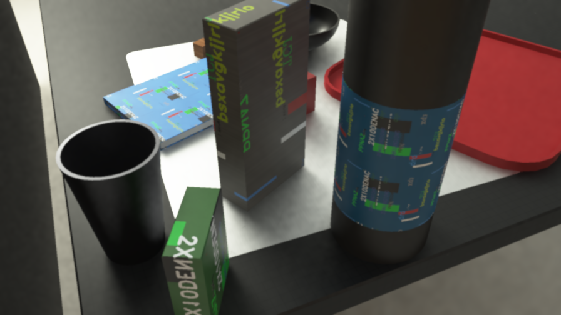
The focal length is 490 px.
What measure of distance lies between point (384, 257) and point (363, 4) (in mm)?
213

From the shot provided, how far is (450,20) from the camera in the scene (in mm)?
282

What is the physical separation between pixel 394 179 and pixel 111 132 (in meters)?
0.23

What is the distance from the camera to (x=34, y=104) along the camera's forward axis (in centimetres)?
184.0

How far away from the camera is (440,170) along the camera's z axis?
0.37 meters

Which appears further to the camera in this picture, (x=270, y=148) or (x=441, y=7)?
(x=270, y=148)

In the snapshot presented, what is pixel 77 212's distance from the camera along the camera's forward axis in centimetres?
46.6

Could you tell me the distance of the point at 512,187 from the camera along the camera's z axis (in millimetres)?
492

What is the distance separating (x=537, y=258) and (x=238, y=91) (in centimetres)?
134.3

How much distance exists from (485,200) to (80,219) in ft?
1.27

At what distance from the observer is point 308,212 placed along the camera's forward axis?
1.524ft

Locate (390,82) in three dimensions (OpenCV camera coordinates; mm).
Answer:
(70, -48, 312)

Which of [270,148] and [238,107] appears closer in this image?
[238,107]

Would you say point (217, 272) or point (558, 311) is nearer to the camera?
point (217, 272)

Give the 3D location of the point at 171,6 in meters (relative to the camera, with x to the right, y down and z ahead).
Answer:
(-0.195, -0.270, 0.874)

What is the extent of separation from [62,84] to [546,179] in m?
0.60

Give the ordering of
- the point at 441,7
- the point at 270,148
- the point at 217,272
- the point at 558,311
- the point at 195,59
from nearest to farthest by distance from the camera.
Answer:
1. the point at 441,7
2. the point at 217,272
3. the point at 270,148
4. the point at 195,59
5. the point at 558,311

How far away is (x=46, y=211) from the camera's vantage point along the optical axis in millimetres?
1452

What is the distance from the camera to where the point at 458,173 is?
0.51 m

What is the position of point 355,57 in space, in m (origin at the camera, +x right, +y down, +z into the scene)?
(0.049, -0.066, 0.323)

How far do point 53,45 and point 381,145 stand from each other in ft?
1.99

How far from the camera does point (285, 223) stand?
453 millimetres

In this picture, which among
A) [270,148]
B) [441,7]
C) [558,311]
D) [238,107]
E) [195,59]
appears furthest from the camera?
[558,311]
